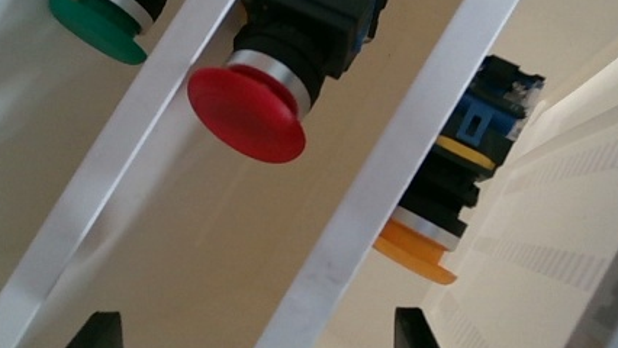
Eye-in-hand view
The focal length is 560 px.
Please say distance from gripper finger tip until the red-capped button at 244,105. ~0.067 meters.
